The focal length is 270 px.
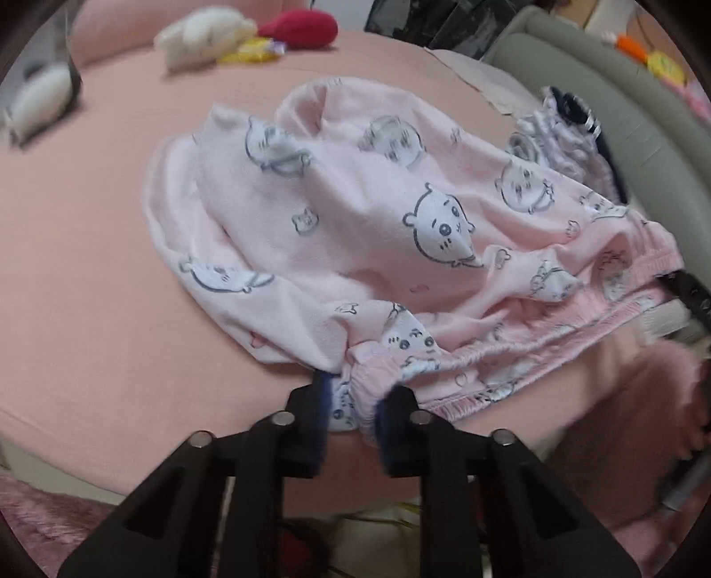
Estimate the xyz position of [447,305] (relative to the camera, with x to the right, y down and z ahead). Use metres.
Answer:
(0.052, 0.006, 0.139)

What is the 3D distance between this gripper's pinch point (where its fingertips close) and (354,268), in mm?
47

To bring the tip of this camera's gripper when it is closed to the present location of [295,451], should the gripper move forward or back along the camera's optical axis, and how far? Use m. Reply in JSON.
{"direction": "back", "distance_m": 0.066}

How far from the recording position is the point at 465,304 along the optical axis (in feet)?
0.45

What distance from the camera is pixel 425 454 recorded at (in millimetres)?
64

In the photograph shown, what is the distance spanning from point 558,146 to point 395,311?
33.8 centimetres

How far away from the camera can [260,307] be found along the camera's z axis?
0.11 m

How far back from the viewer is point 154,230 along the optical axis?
0.445 feet

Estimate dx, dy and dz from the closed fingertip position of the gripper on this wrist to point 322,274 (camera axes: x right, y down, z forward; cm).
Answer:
(-1.3, -4.5, 0.2)

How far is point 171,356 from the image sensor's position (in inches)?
4.45

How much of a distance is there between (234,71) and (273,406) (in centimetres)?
48.6

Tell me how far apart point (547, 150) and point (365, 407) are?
1.238 ft

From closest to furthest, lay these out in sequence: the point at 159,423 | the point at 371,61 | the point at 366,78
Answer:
the point at 159,423 → the point at 366,78 → the point at 371,61

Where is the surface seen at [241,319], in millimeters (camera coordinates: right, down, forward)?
(-47, 11, 113)

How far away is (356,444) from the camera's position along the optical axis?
0.400 ft

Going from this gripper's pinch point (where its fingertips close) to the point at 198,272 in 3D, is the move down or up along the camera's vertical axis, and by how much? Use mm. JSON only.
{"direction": "up", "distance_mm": 45}

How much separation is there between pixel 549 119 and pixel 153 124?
1.668ft

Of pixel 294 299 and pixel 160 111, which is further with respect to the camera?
pixel 160 111

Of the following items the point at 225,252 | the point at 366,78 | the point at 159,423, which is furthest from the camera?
the point at 366,78

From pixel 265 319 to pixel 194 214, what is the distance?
8.2cm

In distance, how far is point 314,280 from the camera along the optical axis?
0.432 feet

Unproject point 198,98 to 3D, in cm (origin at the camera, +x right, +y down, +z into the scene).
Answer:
(-19.6, -25.4, 24.9)

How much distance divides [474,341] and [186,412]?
0.15 meters

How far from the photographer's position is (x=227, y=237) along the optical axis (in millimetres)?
136

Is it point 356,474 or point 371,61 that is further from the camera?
point 371,61

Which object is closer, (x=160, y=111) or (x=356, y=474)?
(x=356, y=474)

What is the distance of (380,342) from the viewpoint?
120 mm
